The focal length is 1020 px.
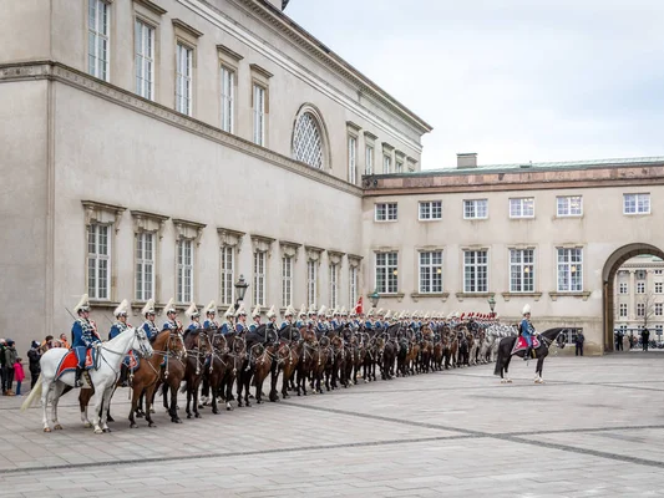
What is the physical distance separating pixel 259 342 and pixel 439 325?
17918mm

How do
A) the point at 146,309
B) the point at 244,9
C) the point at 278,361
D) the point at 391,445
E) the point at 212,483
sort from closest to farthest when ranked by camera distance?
the point at 212,483
the point at 391,445
the point at 146,309
the point at 278,361
the point at 244,9

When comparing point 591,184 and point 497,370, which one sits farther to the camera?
point 591,184

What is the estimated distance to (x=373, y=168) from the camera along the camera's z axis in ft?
205

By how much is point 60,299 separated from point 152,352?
10925 mm

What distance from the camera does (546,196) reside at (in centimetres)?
5668

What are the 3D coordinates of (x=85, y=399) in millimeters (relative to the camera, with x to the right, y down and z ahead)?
(-4795, 2918, 19832)

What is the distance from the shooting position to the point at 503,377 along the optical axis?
3478 centimetres

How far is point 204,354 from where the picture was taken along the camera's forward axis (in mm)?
21876

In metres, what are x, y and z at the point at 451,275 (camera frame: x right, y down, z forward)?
(6.86, 1.54, 58.14)

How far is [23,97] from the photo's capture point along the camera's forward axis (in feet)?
99.1

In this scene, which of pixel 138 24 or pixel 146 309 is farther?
pixel 138 24

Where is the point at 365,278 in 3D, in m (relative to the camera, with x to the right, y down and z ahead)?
(1.96, 1.71, 59.16)

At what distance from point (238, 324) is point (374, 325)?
10912 millimetres

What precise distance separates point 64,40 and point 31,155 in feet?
12.1

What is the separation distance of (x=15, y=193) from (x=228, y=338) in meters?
10.3

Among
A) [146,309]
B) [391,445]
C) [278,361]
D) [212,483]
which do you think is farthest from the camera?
[278,361]

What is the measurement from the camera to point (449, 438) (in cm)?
1738

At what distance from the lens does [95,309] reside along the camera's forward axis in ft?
103

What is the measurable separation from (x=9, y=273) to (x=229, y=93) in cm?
1587

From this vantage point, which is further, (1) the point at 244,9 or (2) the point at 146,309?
(1) the point at 244,9

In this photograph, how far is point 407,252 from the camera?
58935mm

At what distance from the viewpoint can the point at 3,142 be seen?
30.3 m
